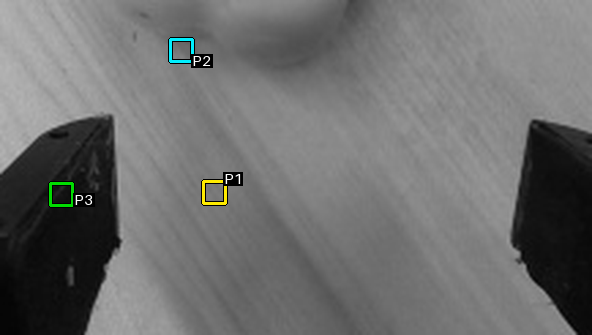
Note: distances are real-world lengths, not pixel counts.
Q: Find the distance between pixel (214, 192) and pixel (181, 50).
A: ~0.034 metres
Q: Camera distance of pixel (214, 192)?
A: ~0.135 metres
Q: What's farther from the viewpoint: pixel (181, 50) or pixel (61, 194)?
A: Pixel (181, 50)
